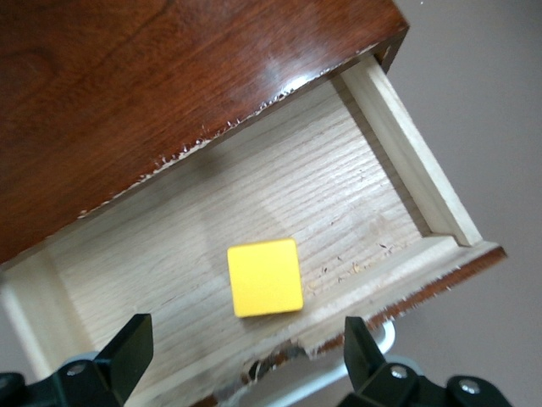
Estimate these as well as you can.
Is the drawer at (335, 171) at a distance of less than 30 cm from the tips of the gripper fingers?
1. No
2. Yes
2
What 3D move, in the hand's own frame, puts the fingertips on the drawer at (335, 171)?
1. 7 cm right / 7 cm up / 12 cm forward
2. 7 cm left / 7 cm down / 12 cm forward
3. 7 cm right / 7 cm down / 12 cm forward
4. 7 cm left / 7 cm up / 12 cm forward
1
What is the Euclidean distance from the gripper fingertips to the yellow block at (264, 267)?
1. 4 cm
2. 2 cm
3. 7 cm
3
